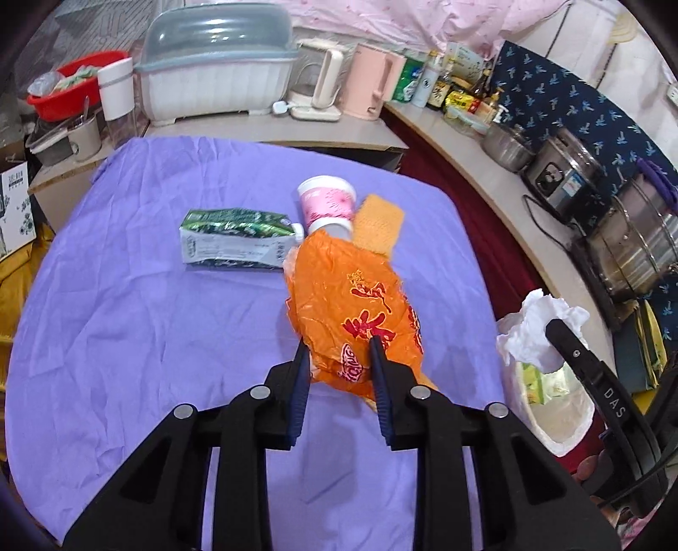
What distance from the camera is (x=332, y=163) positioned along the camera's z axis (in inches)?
17.55

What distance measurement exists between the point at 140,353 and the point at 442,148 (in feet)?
2.436

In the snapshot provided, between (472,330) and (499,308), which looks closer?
(472,330)

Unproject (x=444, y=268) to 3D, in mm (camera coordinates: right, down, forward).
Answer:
(160, -10, 376)

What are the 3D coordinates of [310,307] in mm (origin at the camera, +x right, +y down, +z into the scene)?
(-16, 17, 137)

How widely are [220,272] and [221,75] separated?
0.486 metres

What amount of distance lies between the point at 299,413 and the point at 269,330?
0.586 ft

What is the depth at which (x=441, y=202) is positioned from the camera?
1.594 ft

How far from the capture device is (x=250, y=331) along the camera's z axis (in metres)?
0.243

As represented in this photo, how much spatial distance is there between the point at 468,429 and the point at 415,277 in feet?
0.972

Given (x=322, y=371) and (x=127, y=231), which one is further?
(x=127, y=231)

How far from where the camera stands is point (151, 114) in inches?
16.24

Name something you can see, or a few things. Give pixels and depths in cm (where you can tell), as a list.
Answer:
- purple tablecloth (127,318): 20.2 cm
- green milk carton (232,243): 23.6 cm
- orange foam net (377,222)
- crumpled orange plastic bag (351,297): 14.1 cm
- dish box (216,63)
- pink paper cup (326,204): 31.0 cm

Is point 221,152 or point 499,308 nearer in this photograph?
point 221,152

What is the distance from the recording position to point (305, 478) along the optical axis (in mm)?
178

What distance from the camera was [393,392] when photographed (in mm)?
79

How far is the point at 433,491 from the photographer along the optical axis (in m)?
0.039

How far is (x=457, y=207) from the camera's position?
26.74 inches
